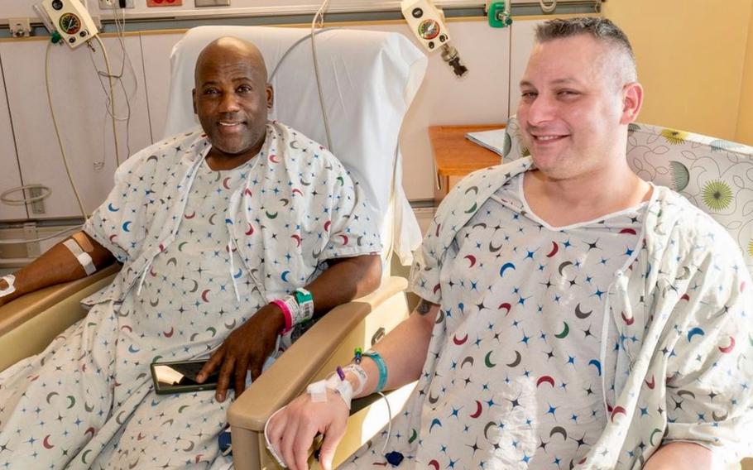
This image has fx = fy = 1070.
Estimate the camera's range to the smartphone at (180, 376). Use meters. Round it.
It's roughly 2.07 m from the lens.
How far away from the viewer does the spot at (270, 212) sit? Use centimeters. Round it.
The camera is 225 cm from the spot at (270, 212).
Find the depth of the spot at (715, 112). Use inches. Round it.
117 in from the camera.
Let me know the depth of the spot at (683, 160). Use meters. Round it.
I'd estimate 1.86 m.
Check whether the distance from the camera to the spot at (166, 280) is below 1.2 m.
No.
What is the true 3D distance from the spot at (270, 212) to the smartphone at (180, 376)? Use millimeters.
Roughly 402 mm.
